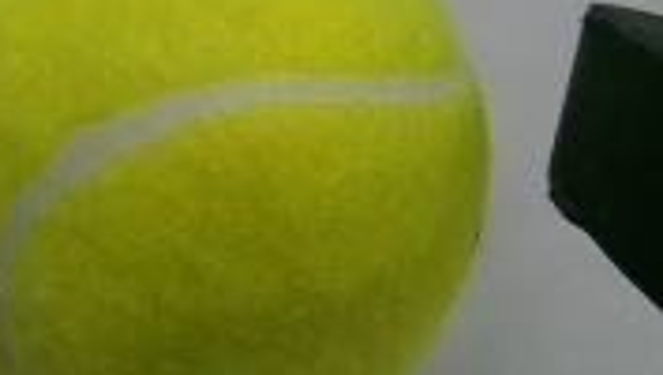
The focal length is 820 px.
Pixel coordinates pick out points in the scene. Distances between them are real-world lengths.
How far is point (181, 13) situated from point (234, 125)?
11 millimetres

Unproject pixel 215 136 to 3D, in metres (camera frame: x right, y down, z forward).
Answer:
(-0.009, -0.004, 0.065)

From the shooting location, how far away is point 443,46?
0.082m

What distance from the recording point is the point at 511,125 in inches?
6.01

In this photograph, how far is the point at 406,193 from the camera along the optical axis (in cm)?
7.4

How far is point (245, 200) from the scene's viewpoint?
0.066 metres

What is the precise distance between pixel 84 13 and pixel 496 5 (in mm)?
107

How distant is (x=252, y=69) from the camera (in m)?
0.067

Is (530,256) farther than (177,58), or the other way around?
(530,256)

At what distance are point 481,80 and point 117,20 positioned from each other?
97mm

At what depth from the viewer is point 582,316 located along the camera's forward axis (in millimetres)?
149

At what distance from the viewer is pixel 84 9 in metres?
0.066

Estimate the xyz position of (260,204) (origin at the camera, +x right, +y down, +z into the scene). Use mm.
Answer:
(-6, 1, 67)

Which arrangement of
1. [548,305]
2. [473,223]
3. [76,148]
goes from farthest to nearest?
[548,305], [473,223], [76,148]

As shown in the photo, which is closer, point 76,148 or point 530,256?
point 76,148

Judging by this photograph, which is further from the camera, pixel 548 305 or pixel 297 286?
pixel 548 305

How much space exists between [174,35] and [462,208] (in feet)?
0.109

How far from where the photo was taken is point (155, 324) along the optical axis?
6.7 cm

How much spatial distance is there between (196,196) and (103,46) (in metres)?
0.015

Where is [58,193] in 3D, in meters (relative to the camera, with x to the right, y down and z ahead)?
(-0.022, 0.001, 0.065)

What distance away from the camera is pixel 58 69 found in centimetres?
6.5

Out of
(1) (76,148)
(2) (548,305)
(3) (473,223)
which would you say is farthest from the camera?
(2) (548,305)

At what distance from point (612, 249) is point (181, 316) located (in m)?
0.050
